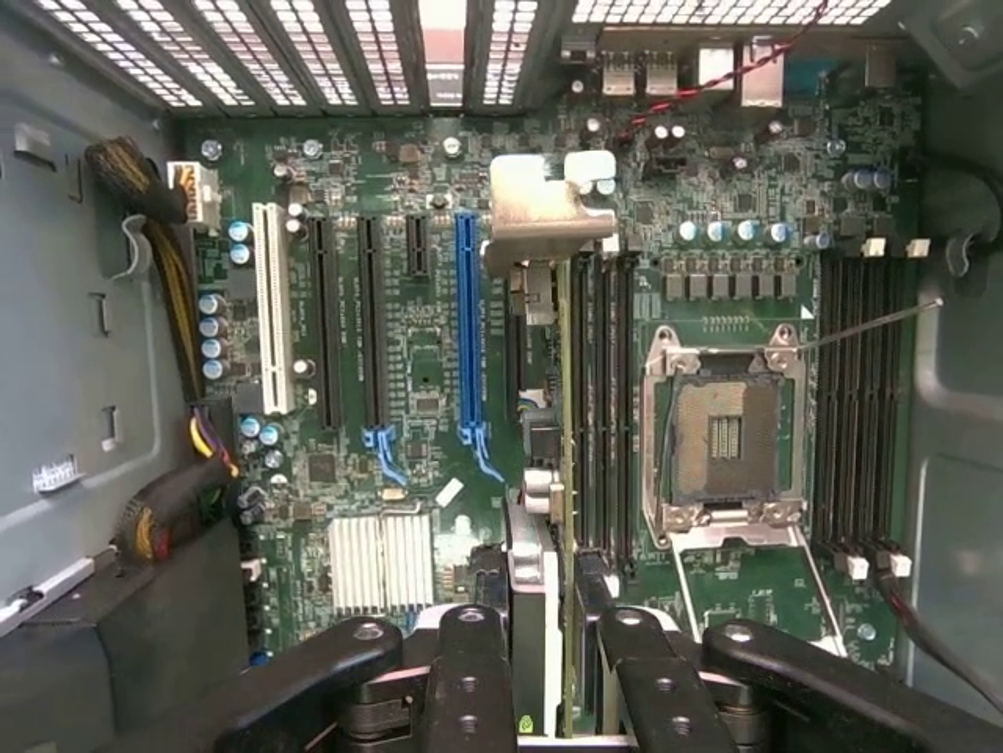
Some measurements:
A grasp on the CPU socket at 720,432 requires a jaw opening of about 7.7 cm.
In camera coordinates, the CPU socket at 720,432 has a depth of 28.0 cm.
